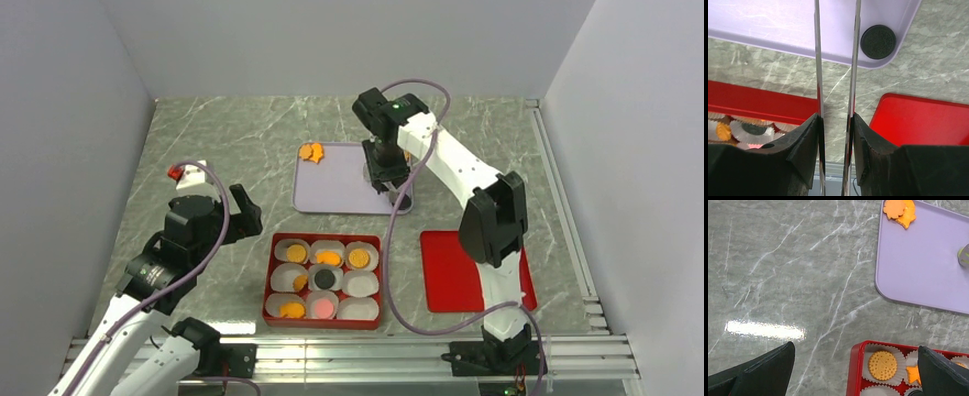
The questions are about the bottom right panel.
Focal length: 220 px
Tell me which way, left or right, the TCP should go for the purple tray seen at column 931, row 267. right
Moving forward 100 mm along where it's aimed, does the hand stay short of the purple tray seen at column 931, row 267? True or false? true
